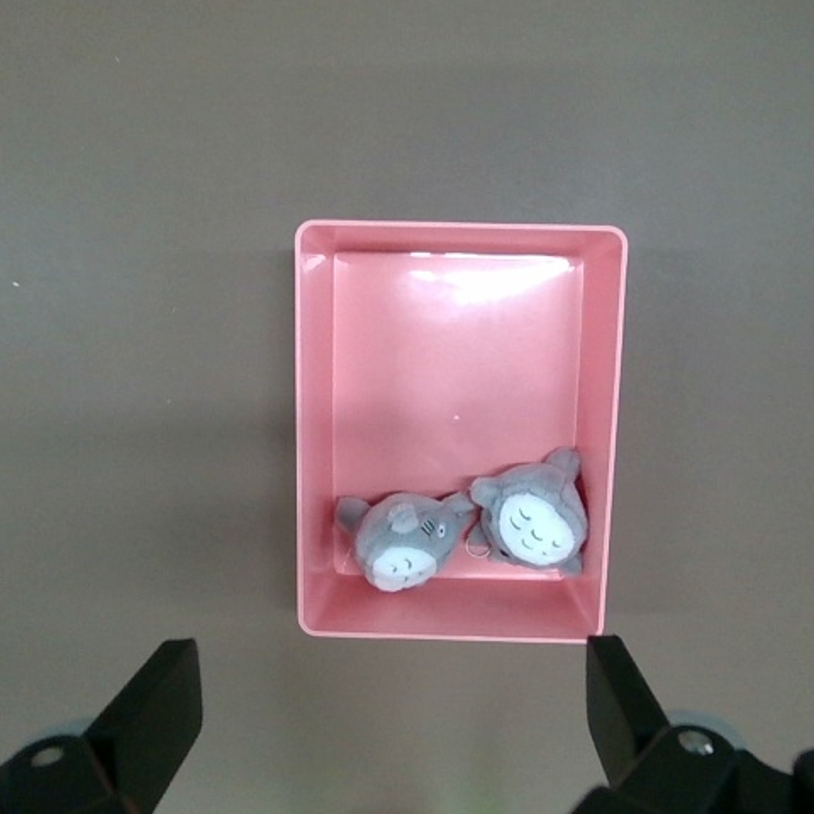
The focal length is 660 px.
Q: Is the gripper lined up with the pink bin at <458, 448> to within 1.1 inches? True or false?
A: False
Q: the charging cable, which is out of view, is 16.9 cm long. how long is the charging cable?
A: the charging cable is 16.9 cm long.
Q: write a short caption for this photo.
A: a pair of grey plushies resting in a pink bin.
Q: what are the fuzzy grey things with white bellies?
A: small plush toys
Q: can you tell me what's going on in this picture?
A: two small grey and white plush toys are lying at one end of a pink plastic bin on a grey surface, with two black gripper fingers at the bottom of the view.
